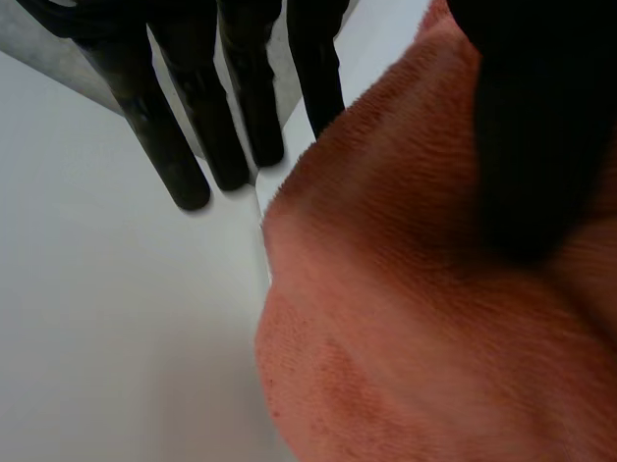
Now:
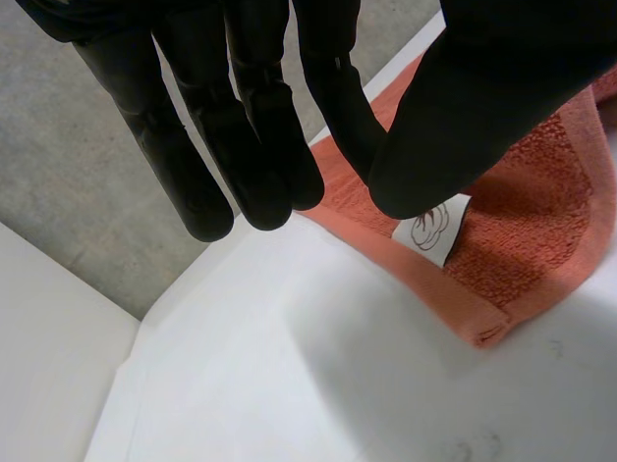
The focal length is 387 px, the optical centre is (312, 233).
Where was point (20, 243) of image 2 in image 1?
[114, 118]
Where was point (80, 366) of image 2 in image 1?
[223, 222]
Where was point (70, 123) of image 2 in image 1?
out of view
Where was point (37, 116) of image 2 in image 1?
out of view
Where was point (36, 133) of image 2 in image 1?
out of view
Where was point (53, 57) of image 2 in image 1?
out of view
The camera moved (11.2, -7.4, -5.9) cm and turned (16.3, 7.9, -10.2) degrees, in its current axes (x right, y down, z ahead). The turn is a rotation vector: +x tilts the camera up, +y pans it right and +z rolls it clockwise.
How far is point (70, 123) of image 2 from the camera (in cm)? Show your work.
Match in image 1: out of view, so can't triangulate
Depth by eye ≈ 56.0 cm
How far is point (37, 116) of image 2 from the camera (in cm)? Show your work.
Match in image 1: out of view, so can't triangulate
Depth by eye ≈ 54.7 cm
